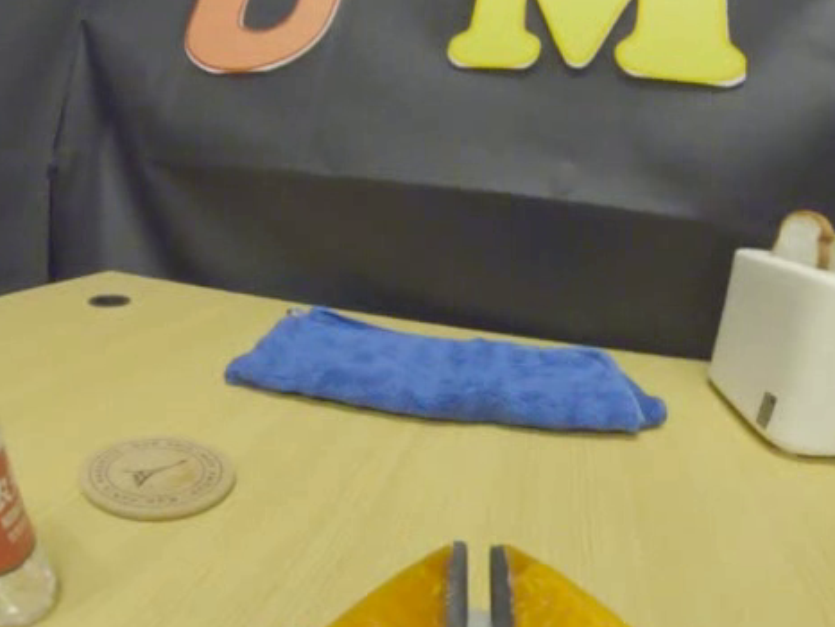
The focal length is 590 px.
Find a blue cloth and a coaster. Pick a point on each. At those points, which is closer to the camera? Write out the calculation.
Blue cloth: at (447, 373), depth ≈ 47.8 cm
Coaster: at (158, 477), depth ≈ 28.5 cm
Comparison: 28.5 < 47.8
Closer: coaster
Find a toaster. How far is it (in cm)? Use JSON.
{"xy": [816, 346], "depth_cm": 40.2}
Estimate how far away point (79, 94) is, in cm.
88.6
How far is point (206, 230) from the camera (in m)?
0.880
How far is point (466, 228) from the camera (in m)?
0.730
